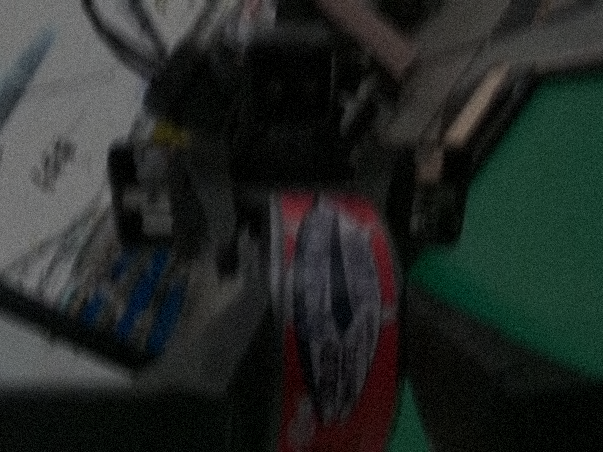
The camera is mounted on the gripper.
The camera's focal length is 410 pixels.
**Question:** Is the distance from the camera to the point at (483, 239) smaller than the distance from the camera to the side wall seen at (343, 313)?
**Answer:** No

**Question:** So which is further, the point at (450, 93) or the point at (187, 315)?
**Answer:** The point at (187, 315)

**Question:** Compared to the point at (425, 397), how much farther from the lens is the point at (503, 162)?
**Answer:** 54.1 centimeters

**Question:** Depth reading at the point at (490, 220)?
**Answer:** 58.0 centimeters

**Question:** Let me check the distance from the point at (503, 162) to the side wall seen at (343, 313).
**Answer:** 62.6 centimeters

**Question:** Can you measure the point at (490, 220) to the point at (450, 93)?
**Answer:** 281.8 centimeters

